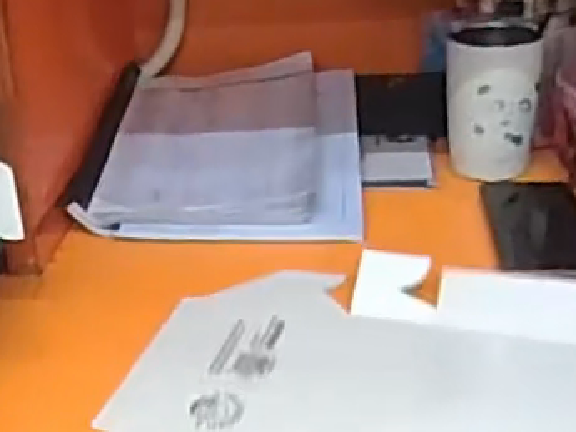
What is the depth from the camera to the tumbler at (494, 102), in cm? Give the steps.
Edge pixels: (494, 22), (494, 181)
Real span parallel to the image plane: about 14.2 cm
Span in pixels = 181 - 22 = 159 px
Focal length: about 950 px
Distance = focal length * real span / span in pixels = 950 * 14.2 / 159 = 84.8 cm
